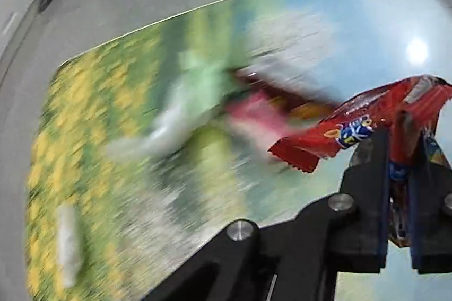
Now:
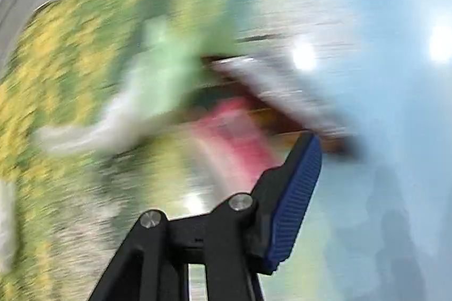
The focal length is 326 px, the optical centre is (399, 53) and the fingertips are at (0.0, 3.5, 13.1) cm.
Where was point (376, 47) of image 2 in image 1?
[349, 47]
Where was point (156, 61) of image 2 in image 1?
[194, 78]
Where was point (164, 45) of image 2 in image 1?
[197, 67]
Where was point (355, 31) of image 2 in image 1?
[331, 37]
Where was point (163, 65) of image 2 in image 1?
[201, 80]
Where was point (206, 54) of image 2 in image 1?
[230, 67]
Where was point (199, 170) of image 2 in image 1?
[239, 146]
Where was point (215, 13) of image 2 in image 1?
[226, 41]
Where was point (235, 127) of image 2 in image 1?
[260, 111]
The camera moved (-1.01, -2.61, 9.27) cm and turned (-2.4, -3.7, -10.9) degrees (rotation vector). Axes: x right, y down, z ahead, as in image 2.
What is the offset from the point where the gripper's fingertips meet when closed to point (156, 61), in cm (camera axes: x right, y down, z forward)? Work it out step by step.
Match in image 1: (194, 78)
Lens distortion: too large to triangulate
Depth ≈ 16.2 cm
Right of the camera ≈ -15.2 cm
Down from the camera ≈ 0.5 cm
From the fingertips = (right, down, depth) − fingertips = (-15.2, 0.5, 16.2) − (0.0, 3.5, 13.1) = (-15.2, -3.0, 3.1) cm
Between the fingers? no
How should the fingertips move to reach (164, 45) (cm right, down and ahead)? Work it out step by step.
Match in image 1: (197, 67)
Lens distortion: too large to triangulate
Depth ≈ 17.1 cm
Right of the camera ≈ -15.2 cm
Down from the camera ≈ -0.5 cm
From the fingertips = (right, down, depth) − fingertips = (-15.2, -0.5, 17.1) − (0.0, 3.5, 13.1) = (-15.2, -4.0, 4.0) cm
Between the fingers? no
